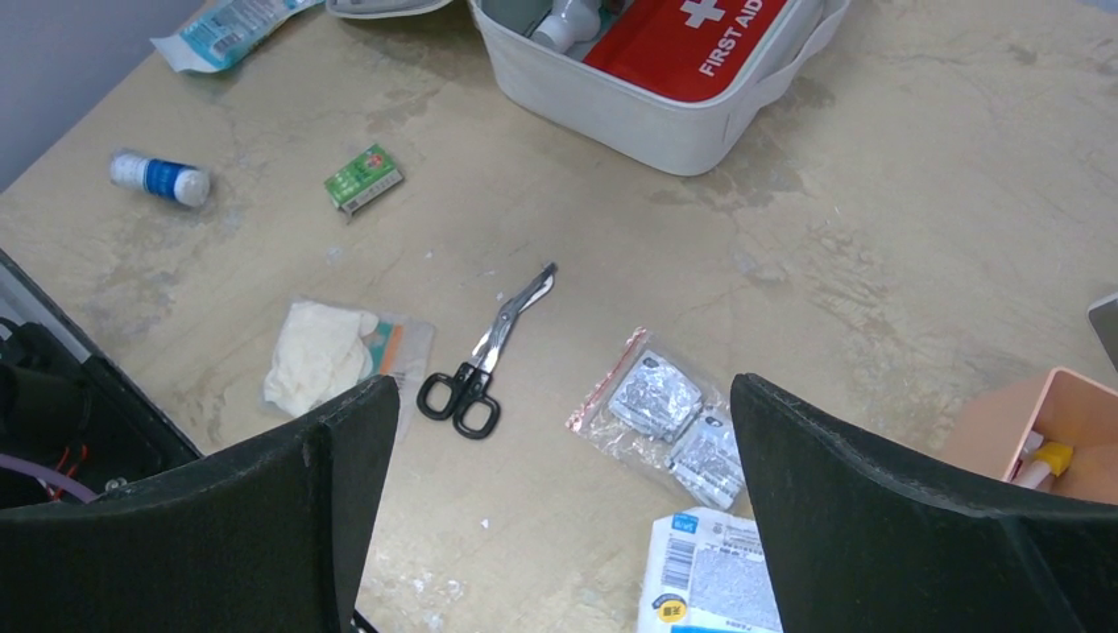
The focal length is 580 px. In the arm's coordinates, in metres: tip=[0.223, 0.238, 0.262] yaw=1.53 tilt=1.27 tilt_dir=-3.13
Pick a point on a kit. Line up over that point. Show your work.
Kit: at (684, 62)
Going straight down, the gripper lands at: (625, 484)
Offset right in the image ~ 0.061 m
Offset up in the image ~ 0.319 m
Image right, in the arm's axes = (cos(yaw), sin(yaw)) = (cos(1.53), sin(1.53)) = (0.041, 0.999)
Image up, in the arm's axes = (-sin(yaw), cos(yaw)) = (-0.999, 0.041)
Move = offset right * image right + offset up * image up = 0.061 * (0.041, 0.999) + 0.319 * (-0.999, 0.041) = (-0.316, 0.074) m
Target = tip + move = (0.223, 0.238) + (-0.316, 0.074) = (-0.093, 0.312) m
Distance to move = sqrt((-0.316)**2 + 0.074**2) = 0.325 m
Already lined up (within 0.02 m)? 0.325 >= 0.02, so no
